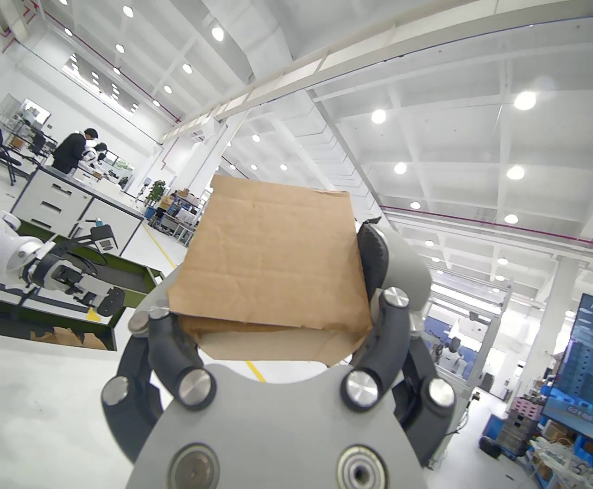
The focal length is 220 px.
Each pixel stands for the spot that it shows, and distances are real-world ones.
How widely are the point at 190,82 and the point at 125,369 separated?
774.6cm

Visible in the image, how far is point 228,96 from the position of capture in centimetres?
549.6

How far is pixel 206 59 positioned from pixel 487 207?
7196 mm

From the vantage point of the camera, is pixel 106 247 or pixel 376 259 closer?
pixel 376 259

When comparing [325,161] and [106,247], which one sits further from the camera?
[325,161]

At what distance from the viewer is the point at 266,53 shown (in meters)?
4.177

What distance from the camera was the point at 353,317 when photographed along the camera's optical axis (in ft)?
0.274

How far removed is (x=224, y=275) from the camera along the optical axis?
89mm

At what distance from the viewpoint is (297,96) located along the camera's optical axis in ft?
14.418

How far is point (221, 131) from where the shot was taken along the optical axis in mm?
6198

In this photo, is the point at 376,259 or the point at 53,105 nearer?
the point at 376,259

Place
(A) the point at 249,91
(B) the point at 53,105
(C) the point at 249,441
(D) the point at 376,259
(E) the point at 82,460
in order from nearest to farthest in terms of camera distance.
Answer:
(C) the point at 249,441 → (D) the point at 376,259 → (E) the point at 82,460 → (A) the point at 249,91 → (B) the point at 53,105

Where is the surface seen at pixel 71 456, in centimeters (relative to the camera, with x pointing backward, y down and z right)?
(-35.1, 40.4, -38.6)

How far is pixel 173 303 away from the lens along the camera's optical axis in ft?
0.269

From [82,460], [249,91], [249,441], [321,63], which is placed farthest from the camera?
[249,91]

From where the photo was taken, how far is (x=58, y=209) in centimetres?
146.3

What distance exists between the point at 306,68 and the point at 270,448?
467.7 centimetres

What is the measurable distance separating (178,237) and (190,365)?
23.654ft

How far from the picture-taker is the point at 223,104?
5768 mm

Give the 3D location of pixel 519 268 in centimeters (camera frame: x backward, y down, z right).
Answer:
(-528.8, 85.9, 623.9)

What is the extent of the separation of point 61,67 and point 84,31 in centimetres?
122.3

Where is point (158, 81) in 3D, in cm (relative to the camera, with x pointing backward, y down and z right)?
(-634.5, -458.4, -370.0)

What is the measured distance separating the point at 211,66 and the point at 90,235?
6.555 m
